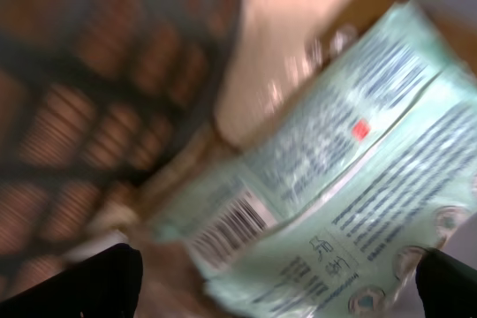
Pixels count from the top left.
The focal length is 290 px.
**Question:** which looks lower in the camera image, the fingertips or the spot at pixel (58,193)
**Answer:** The fingertips are lower in the camera image.

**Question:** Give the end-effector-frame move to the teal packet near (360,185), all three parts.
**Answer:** The fingertips need to go 1.2in to the right, 0.9in up and 0.4in forward.

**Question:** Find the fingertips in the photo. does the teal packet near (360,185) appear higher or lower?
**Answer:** The teal packet near (360,185) is higher in the photo.

